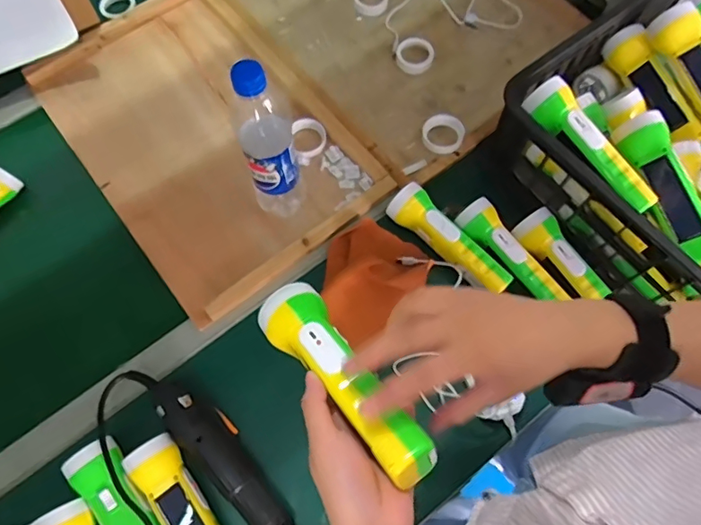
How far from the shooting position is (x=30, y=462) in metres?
0.571

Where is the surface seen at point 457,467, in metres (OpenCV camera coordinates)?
(0.117, 0.224, 0.557)

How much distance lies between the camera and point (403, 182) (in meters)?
0.655

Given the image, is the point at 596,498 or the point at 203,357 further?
the point at 203,357

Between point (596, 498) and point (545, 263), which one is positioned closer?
point (596, 498)

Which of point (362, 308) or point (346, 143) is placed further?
point (346, 143)

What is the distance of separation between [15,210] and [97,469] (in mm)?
391

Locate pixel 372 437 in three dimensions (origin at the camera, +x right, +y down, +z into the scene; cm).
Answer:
(1.4, 10.9, 31.9)

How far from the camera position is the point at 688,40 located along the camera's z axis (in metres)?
0.578

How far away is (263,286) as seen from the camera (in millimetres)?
615

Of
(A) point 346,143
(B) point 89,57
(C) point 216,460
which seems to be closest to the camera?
(C) point 216,460

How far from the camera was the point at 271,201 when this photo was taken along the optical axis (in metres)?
0.641

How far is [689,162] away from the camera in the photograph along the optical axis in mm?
574

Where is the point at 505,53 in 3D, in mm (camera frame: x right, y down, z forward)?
(230, -311, 758)

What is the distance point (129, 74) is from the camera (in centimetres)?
74.2

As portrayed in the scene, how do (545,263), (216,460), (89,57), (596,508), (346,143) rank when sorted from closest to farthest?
(596,508)
(216,460)
(545,263)
(346,143)
(89,57)

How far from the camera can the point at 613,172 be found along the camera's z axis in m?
0.527

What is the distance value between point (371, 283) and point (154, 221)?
292mm

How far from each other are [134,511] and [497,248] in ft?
1.554

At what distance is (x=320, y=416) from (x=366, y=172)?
39.6 centimetres

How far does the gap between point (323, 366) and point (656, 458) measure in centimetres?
22.0

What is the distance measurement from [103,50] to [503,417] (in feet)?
2.441

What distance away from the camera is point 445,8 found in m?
0.758
